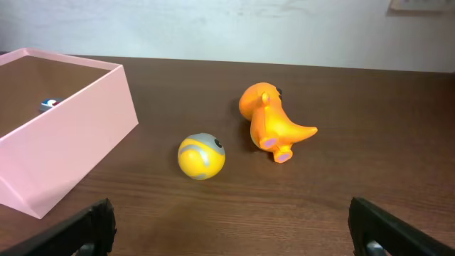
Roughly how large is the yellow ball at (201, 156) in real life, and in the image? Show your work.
True size ≈ 5.8 cm
Edge pixels: (178, 156), (225, 156)
Apparent size = 225 - 178 = 47 px
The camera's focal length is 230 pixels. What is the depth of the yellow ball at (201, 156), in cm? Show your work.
Distance = focal length · true size / apparent size = 230 · 5.8 / 47 = 28.4 cm
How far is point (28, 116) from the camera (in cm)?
36.9
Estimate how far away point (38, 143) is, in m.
0.233
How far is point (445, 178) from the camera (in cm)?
30.8
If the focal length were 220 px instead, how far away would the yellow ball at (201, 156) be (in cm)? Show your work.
Distance = focal length · true size / apparent size = 220 · 5.8 / 47 = 27.1 cm
